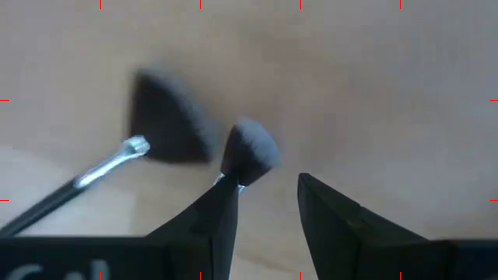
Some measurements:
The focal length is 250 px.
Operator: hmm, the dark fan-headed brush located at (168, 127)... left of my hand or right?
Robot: left
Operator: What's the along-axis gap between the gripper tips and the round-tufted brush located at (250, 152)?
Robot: 0.7cm
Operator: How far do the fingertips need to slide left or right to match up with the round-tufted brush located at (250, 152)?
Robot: left 0.9cm
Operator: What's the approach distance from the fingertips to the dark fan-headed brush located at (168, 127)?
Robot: 1.0cm
